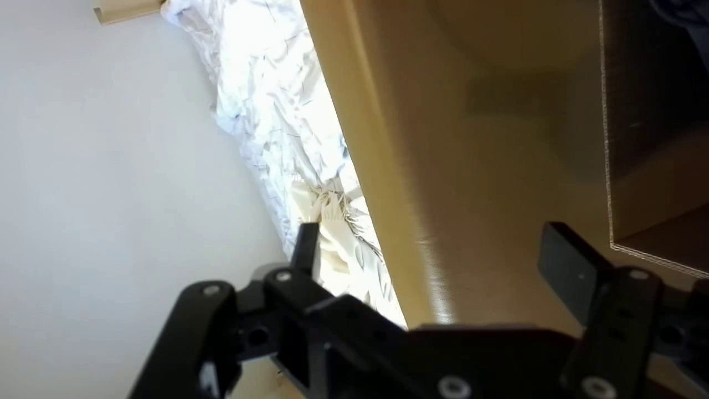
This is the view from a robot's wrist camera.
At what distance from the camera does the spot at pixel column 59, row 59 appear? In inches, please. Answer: 63.8 inches
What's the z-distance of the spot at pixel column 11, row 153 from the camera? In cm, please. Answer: 157.8 centimeters
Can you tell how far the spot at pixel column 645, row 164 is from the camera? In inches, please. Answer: 14.4 inches
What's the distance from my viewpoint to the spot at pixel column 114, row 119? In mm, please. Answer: 1710 millimeters
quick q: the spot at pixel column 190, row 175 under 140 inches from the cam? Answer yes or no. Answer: yes
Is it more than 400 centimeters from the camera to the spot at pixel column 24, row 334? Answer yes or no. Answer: no
